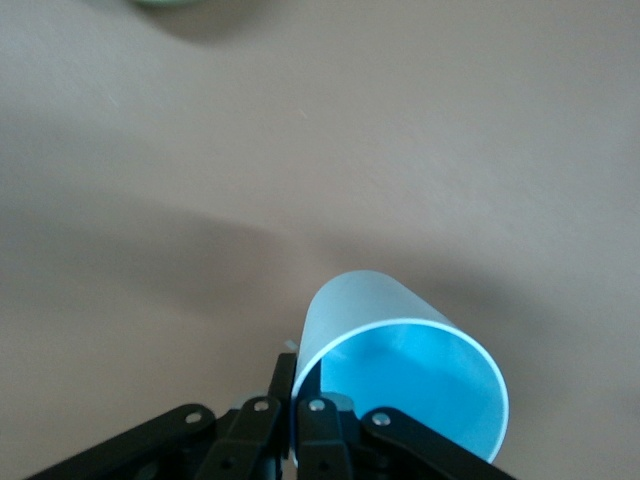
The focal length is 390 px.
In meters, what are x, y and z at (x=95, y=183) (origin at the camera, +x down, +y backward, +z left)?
(-0.048, -0.301, 0.178)

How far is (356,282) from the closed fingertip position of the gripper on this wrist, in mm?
58

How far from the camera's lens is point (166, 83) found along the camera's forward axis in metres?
0.293

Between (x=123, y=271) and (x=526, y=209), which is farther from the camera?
(x=526, y=209)

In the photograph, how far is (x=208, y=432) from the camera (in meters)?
0.109

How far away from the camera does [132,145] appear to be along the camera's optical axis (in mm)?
298

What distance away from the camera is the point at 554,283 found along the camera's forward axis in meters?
0.368

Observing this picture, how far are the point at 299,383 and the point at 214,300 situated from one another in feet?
0.718

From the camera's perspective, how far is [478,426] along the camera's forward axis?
137mm

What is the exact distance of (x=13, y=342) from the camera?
31.8 centimetres

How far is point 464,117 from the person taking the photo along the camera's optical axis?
326 millimetres

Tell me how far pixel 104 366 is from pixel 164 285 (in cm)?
9.0

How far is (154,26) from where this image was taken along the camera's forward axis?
28.4 centimetres

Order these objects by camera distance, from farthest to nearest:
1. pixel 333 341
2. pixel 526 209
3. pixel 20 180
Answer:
pixel 526 209 → pixel 20 180 → pixel 333 341

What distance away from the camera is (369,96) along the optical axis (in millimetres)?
313

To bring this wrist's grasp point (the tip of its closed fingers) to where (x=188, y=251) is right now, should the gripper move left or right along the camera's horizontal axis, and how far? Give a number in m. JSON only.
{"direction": "left", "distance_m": 0.101}

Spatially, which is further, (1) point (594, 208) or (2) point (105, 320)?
(1) point (594, 208)

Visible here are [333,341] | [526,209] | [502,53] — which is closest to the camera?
[333,341]

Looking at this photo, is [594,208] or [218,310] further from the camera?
[594,208]

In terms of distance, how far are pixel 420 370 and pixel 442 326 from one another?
0.077 metres

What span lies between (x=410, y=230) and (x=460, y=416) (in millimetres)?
209

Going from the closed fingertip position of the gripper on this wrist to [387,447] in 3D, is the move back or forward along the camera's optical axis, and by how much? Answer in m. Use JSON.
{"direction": "back", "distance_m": 0.063}

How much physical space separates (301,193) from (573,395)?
349mm

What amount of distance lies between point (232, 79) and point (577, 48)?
289 mm

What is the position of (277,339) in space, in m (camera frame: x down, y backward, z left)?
(0.085, -0.345, 0.041)

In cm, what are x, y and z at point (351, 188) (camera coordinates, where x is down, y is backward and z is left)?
(-4.7, -32.6, -2.4)

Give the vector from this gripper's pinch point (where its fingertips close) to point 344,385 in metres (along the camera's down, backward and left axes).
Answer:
(0.010, -0.033, -0.021)
